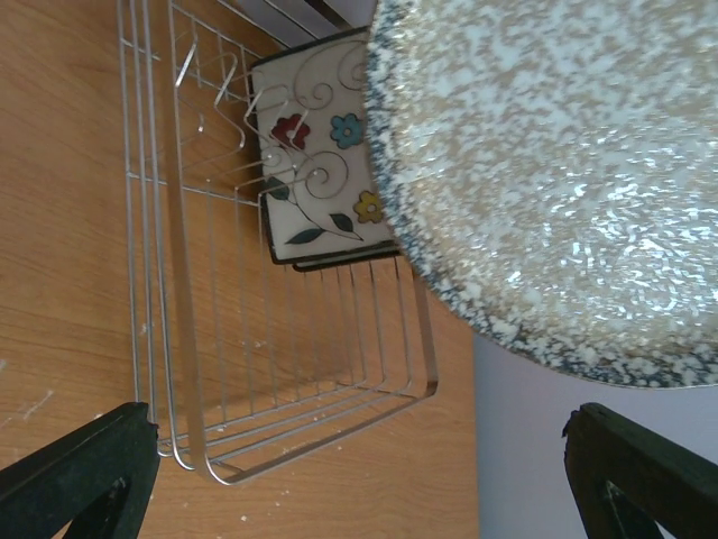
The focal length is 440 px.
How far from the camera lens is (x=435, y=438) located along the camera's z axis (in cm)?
69.3

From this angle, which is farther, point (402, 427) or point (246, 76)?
point (402, 427)

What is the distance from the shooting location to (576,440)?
0.09 m

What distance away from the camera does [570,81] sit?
199 mm

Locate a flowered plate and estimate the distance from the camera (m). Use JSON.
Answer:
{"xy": [320, 168], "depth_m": 0.420}

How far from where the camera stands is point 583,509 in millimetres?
86

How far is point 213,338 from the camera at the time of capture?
384mm

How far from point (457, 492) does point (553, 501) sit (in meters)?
0.19

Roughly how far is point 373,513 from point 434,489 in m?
0.17

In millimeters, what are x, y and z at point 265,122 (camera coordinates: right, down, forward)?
(-90, -147, 436)

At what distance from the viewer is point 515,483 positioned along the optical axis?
80.3 centimetres

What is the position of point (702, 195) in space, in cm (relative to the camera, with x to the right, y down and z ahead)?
(16.3, -3.5, 20.3)

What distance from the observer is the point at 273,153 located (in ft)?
1.41

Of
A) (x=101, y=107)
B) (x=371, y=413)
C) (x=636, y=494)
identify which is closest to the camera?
(x=636, y=494)

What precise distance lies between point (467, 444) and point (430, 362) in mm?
377

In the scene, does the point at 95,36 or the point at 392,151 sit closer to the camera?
the point at 392,151

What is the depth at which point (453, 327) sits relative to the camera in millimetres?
834

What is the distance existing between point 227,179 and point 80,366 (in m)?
0.21

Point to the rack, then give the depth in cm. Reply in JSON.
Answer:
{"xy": [281, 371], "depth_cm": 44.5}

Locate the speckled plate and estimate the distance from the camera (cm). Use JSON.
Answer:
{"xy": [561, 168], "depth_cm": 21.1}
